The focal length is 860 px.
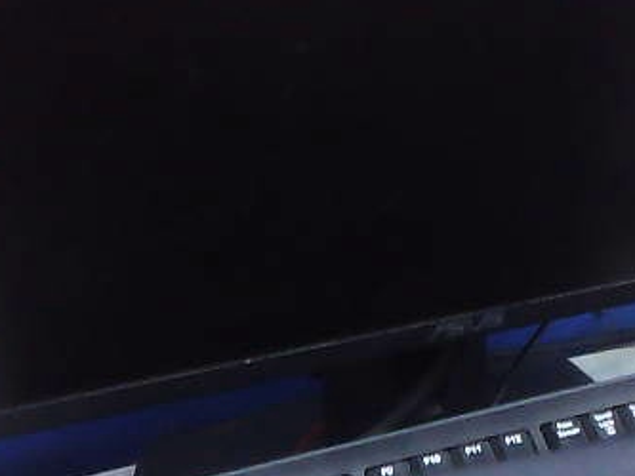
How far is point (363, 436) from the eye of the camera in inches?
14.97

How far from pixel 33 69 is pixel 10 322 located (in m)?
0.080

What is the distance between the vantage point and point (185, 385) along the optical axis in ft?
0.979

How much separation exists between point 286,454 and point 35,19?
0.906ft

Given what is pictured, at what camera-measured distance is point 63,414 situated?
0.956ft

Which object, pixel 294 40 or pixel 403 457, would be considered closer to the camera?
pixel 294 40

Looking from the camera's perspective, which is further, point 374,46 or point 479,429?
point 479,429

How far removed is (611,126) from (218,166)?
131 mm

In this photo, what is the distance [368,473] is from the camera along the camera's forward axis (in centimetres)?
35.8

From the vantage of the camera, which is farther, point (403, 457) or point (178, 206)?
point (403, 457)

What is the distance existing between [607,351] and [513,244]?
0.256 metres

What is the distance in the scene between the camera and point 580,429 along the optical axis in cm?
37.5

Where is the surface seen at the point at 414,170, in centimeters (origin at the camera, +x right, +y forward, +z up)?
(3.1, 27.6, 2.2)

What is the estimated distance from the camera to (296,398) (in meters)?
0.477

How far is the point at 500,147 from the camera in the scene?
0.279m

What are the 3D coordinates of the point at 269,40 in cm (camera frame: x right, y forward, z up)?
(-1.3, 24.2, 5.4)

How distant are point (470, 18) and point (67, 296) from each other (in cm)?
14.6

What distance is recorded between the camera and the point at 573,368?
496mm

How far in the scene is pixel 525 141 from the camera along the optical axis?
0.280 meters

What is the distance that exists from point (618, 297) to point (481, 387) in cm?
9.0

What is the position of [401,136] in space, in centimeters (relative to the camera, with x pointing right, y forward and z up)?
(2.6, 26.8, 3.2)
